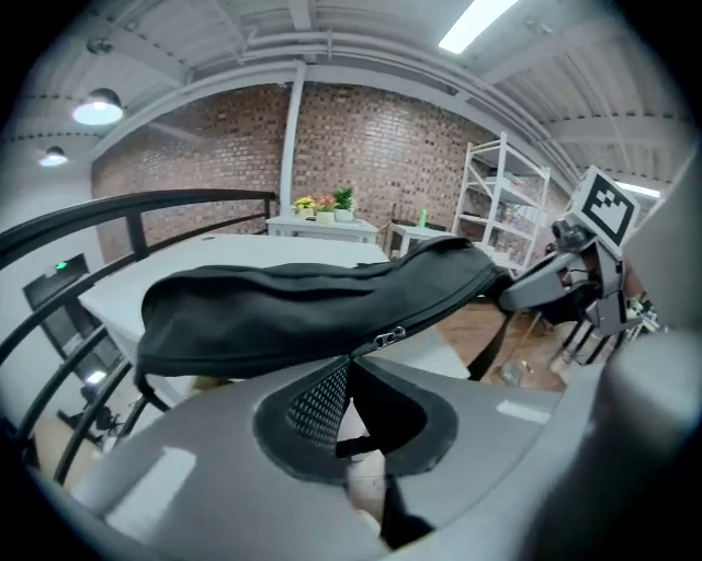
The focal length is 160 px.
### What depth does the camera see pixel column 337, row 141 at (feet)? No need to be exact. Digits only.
5

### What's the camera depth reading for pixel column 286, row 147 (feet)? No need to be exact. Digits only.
5

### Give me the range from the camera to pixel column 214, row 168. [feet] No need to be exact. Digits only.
5

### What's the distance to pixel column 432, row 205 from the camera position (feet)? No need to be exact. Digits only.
6

